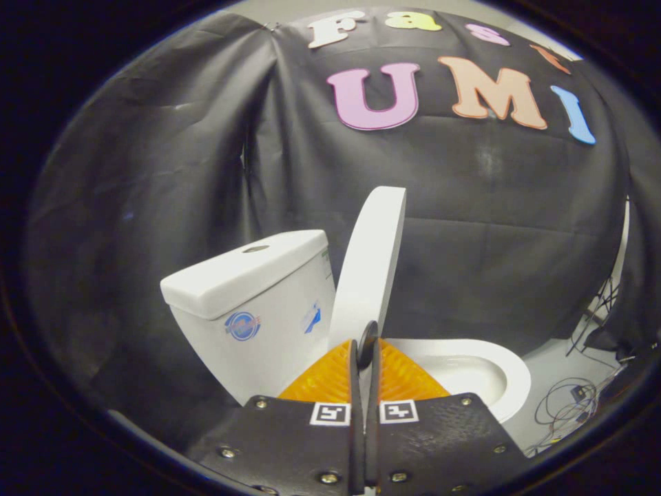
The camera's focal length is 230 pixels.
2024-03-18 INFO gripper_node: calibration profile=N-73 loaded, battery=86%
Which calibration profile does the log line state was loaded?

N-73

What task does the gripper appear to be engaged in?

Moving a toilet lid or seat

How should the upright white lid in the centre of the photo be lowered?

Slowly and gently, without slamming

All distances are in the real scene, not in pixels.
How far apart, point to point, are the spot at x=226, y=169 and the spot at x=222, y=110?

24.9 centimetres

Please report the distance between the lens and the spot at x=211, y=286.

21.8 centimetres

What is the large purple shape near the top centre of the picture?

The letter U

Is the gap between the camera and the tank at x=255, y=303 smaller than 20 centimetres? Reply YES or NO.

NO

